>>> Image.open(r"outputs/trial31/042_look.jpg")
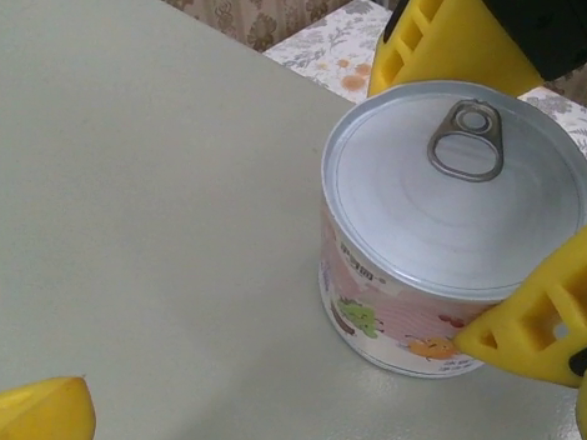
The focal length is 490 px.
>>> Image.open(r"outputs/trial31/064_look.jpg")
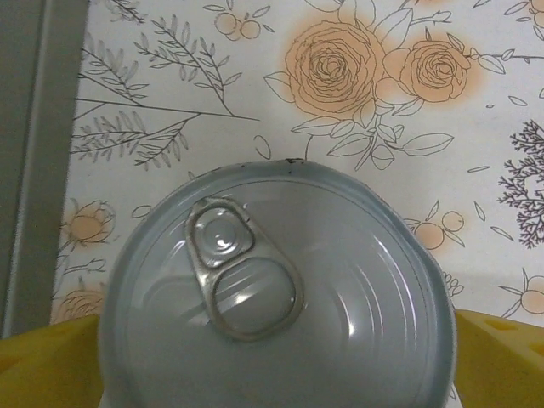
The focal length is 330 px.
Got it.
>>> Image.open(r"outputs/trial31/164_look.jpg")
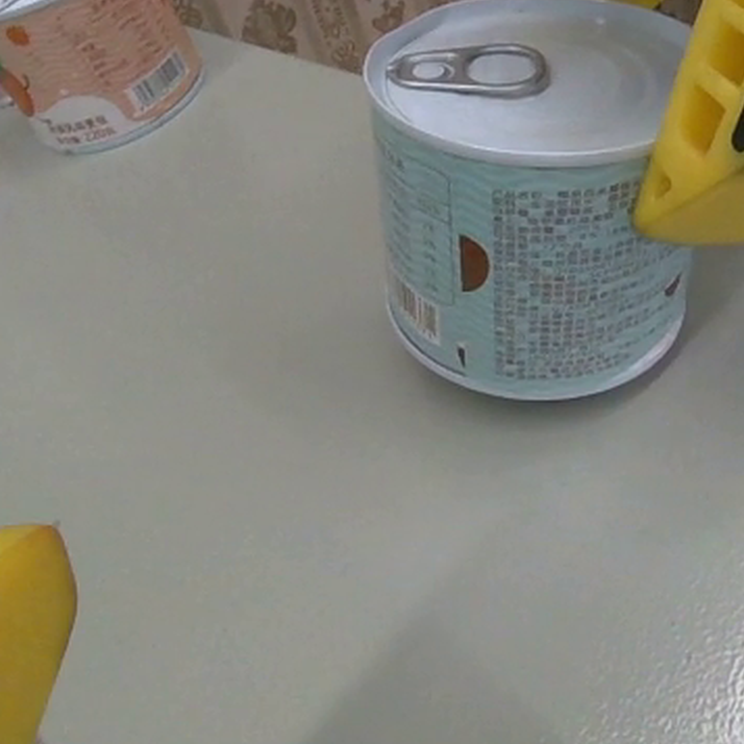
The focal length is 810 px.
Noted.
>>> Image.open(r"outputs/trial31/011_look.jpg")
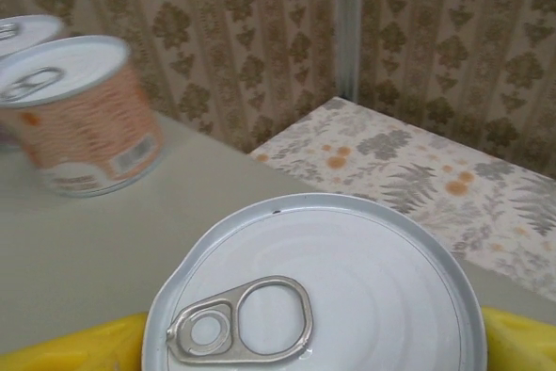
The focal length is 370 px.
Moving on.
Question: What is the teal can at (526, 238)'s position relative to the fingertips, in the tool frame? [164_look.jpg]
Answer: The fingertips will meet the teal can at (526, 238) after a gripper-frame move of 0.4 inches to the right, 0.3 inches up and 2.8 inches forward.

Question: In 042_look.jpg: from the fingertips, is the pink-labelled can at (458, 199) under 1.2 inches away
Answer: No.

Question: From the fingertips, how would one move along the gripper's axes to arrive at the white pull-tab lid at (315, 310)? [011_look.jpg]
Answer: In the end effector's own frame, reaching the white pull-tab lid at (315, 310) takes a move of 0.0 inches to the right, 0.5 inches up and 0.3 inches back.

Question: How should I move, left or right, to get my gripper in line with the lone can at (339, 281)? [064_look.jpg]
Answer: With the gripper as reference, the lone can at (339, 281) sits to the right.

